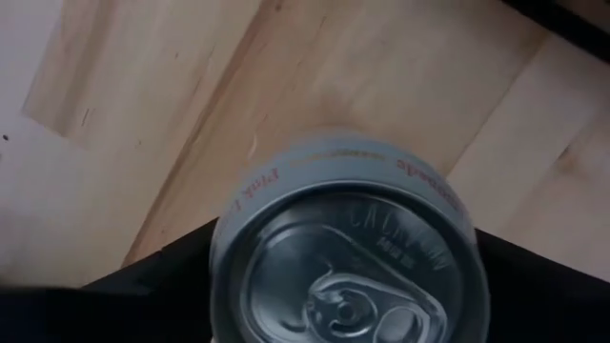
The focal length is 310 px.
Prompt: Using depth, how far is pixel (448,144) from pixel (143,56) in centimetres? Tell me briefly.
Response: It's about 18.3 centimetres.

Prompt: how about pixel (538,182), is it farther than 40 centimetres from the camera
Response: No

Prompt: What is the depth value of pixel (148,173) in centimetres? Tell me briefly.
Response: 18.8 centimetres from the camera.

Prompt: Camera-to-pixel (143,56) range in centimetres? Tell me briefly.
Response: Pixel (143,56) sits about 17.4 centimetres away.

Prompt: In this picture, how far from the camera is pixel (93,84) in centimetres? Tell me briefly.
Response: Depth: 17.8 centimetres.

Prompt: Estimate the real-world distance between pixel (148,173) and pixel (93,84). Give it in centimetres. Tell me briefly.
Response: Somewhere around 5.9 centimetres.

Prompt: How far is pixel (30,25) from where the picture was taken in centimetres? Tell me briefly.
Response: Roughly 17.2 centimetres.

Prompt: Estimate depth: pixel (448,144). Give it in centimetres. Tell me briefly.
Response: Its depth is about 18.1 centimetres.

